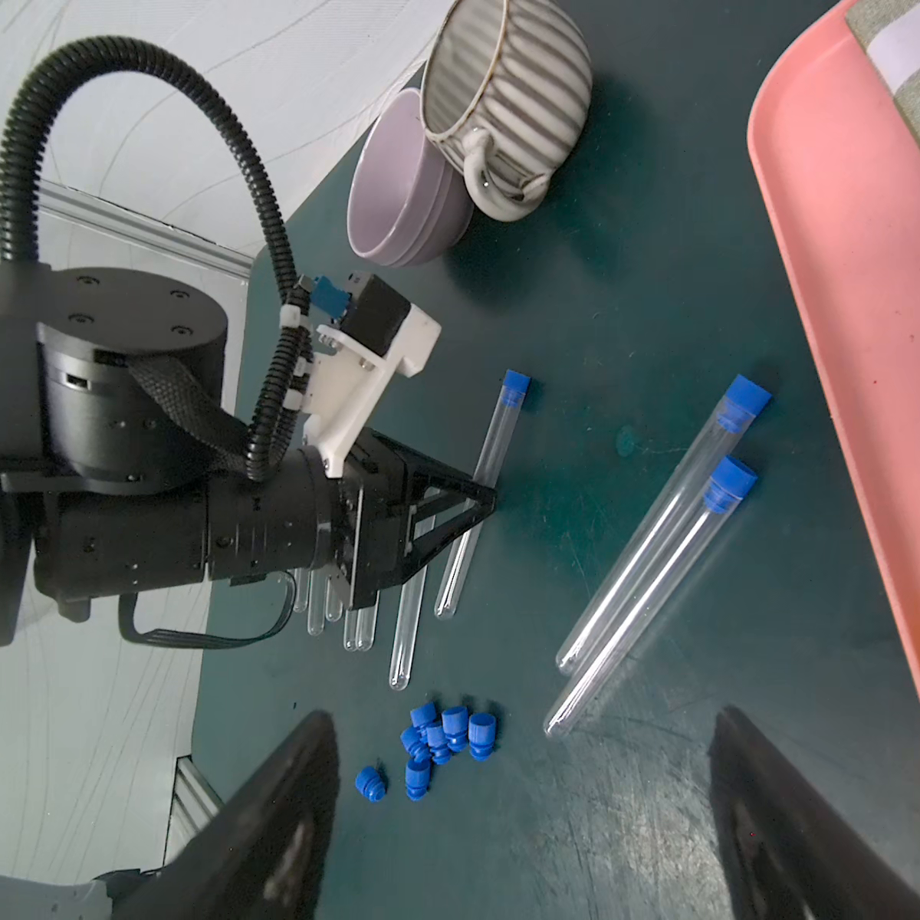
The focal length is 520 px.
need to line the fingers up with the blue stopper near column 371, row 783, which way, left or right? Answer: Left, no doubt.
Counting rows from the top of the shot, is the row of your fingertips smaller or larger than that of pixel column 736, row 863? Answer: The row number is smaller for the fingertips.
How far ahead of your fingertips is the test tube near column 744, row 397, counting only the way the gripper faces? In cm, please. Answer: Still 14.3 centimetres.
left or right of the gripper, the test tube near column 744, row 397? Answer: Right!
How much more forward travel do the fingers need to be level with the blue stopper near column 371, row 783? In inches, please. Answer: Approximately 6.6 inches.
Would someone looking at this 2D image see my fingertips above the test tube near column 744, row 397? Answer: No.
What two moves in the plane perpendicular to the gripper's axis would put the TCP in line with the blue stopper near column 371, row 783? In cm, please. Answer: Go 10.5 centimetres to the left and 27.9 centimetres down.
